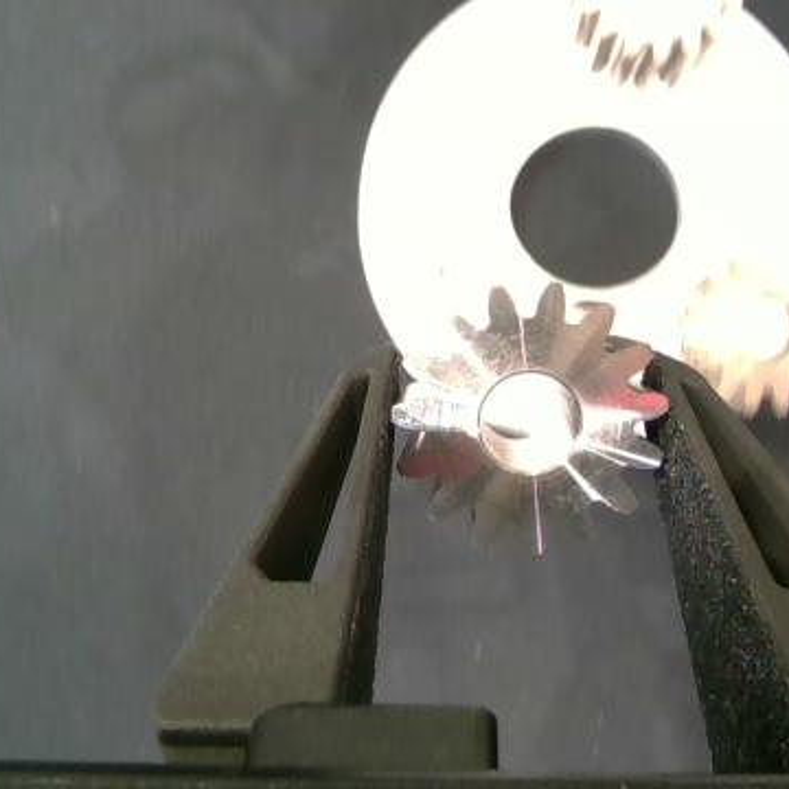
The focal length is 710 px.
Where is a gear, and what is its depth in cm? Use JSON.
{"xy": [763, 325], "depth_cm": 18.2}
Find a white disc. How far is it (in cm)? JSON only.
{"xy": [496, 88], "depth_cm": 20.9}
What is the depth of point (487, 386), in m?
0.106
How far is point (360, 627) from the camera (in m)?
0.075
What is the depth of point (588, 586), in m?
0.222
